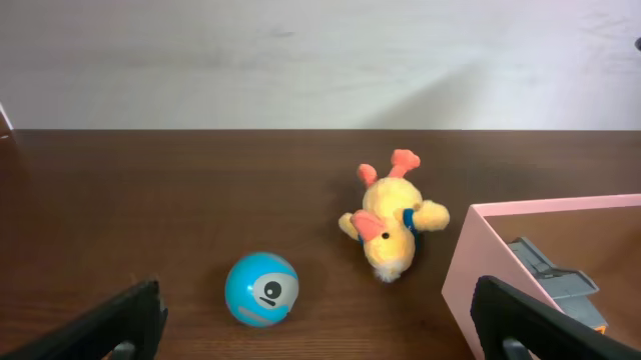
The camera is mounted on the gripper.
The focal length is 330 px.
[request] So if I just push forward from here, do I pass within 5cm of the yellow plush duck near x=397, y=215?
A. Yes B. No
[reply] B
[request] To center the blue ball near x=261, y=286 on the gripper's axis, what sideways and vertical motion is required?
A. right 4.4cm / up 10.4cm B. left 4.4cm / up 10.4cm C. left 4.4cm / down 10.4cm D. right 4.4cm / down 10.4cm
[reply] C
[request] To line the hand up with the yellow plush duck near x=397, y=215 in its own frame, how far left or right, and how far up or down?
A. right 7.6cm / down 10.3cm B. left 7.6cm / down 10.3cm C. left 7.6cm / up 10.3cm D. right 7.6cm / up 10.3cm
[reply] A
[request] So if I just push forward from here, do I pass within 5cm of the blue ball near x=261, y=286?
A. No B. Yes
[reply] A
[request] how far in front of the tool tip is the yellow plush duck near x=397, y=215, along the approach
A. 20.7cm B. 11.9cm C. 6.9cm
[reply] A
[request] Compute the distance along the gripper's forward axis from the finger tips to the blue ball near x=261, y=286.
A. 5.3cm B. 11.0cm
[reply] B
